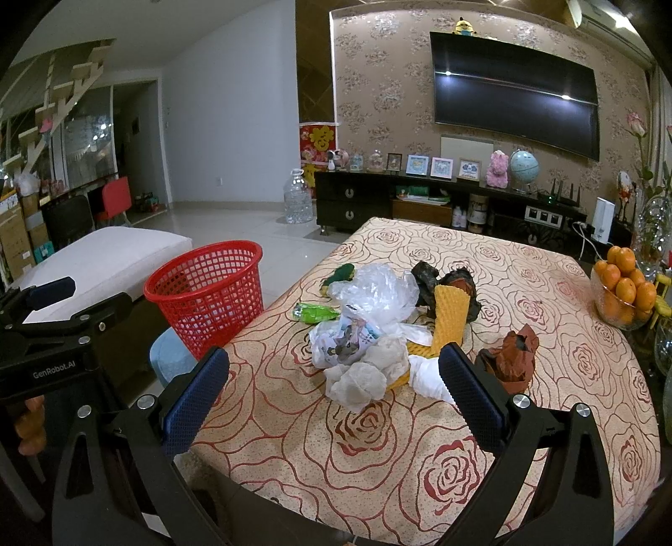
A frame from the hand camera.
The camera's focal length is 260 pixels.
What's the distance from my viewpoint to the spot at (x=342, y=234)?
175.1cm
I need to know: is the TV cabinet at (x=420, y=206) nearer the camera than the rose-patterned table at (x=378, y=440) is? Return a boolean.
False
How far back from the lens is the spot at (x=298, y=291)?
41.8cm
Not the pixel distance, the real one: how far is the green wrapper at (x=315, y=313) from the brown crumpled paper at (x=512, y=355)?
23.1cm
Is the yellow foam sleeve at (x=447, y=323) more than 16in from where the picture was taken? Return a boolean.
False
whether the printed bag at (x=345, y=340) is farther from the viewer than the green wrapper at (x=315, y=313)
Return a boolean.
False
